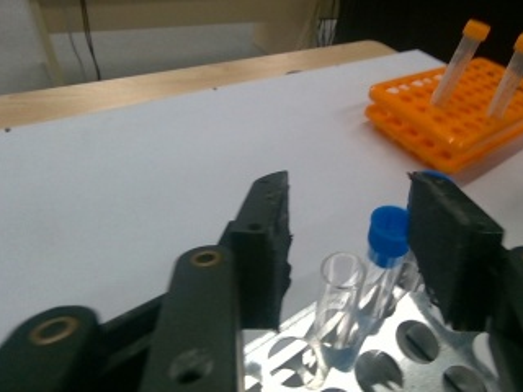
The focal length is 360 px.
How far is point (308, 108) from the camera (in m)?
0.421
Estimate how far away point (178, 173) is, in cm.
30.3
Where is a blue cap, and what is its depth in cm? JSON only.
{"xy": [386, 237], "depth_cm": 10.2}
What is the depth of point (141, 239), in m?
0.249
